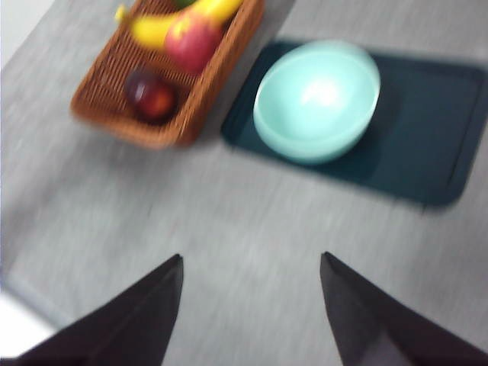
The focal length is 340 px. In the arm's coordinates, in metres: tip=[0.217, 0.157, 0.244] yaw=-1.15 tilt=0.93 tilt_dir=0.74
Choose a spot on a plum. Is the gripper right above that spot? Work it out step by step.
Plum: at (152, 96)
Where the gripper would land: (343, 327)
Gap right in the image ≈ -0.186 m
Gap up in the image ≈ 0.257 m
Image right, in the arm's axes = (cos(yaw), sin(yaw)) = (cos(-1.15), sin(-1.15)) = (0.408, -0.913)
Image up, in the arm's axes = (-sin(yaw), cos(yaw)) = (0.913, 0.408)
Move = gap right · image right + gap up · image up = -0.186 · (0.408, -0.913) + 0.257 · (0.913, 0.408) = (0.159, 0.275) m
Target = tip + move = (0.217, 0.157) + (0.159, 0.275) = (0.376, 0.432) m
Length of the move = √(0.159² + 0.275²) = 0.318 m
Lined up (within 0.02 m)? 0.318 ≥ 0.02, so no
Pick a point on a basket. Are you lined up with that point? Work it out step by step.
Basket: at (191, 99)
Where the gripper would land: (343, 327)
Gap right in the image ≈ -0.129 m
Gap up in the image ≈ 0.232 m
Image right, in the arm's axes = (cos(yaw), sin(yaw)) = (cos(-1.15), sin(-1.15)) = (0.408, -0.913)
Image up, in the arm's axes = (-sin(yaw), cos(yaw)) = (0.913, 0.408)
Move = gap right · image right + gap up · image up = -0.129 · (0.408, -0.913) + 0.232 · (0.913, 0.408) = (0.159, 0.212) m
Target = tip + move = (0.217, 0.157) + (0.159, 0.212) = (0.376, 0.369) m
Length of the move = √(0.159² + 0.212²) = 0.265 m
Lined up (within 0.02 m)? 0.265 ≥ 0.02, so no
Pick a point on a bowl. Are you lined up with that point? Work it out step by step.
Bowl: at (317, 99)
Where the gripper would land: (343, 327)
Gap right in the image ≈ 0.004 m
Gap up in the image ≈ 0.236 m
Image right, in the arm's axes = (cos(yaw), sin(yaw)) = (cos(-1.15), sin(-1.15)) = (0.408, -0.913)
Image up, in the arm's axes = (-sin(yaw), cos(yaw)) = (0.913, 0.408)
Move = gap right · image right + gap up · image up = 0.004 · (0.408, -0.913) + 0.236 · (0.913, 0.408) = (0.217, 0.093) m
Target = tip + move = (0.217, 0.157) + (0.217, 0.093) = (0.434, 0.250) m
Length of the move = √(0.217² + 0.093²) = 0.236 m
Lined up (within 0.02 m)? 0.236 ≥ 0.02, so no
